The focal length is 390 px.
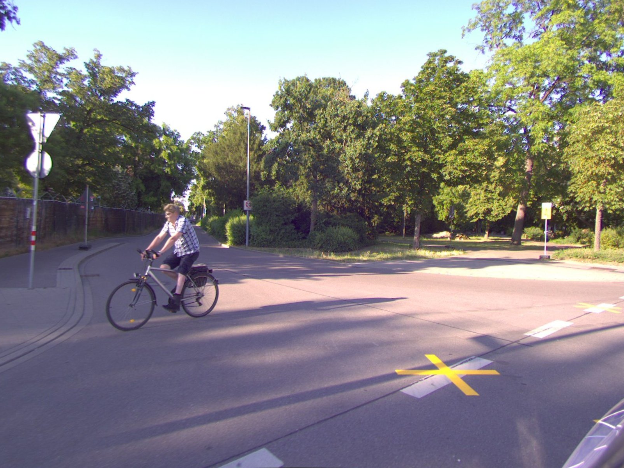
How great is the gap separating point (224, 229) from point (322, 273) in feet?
63.4

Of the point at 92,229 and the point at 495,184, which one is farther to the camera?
the point at 495,184

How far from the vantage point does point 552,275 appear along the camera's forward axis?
43.7 feet

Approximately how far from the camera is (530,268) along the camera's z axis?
15.3 meters

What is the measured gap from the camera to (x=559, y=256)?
71.4ft

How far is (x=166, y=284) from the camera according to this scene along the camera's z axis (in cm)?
591

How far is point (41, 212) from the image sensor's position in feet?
58.6

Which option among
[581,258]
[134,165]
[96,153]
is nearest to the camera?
[581,258]

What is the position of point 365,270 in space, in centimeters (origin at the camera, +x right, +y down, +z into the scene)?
(189, 123, 1384)

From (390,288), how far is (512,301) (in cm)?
260

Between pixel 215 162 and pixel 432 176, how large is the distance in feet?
65.5

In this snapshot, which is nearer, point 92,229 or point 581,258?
point 581,258

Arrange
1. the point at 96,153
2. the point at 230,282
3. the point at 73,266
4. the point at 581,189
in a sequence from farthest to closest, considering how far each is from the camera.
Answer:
1. the point at 96,153
2. the point at 581,189
3. the point at 73,266
4. the point at 230,282

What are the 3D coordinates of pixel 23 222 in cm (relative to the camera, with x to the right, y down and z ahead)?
(-1219, -49, 1595)

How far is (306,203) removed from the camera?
25951mm

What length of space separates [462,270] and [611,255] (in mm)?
11293

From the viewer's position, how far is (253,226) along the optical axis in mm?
24405

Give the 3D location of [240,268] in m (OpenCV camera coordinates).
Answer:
(-2.36, 1.10, 12.74)

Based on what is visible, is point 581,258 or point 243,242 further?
point 243,242

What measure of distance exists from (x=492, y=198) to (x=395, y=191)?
26.3 m

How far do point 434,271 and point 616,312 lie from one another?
6.90m

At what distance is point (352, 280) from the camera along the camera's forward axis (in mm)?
11012

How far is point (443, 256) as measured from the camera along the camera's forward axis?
20829mm
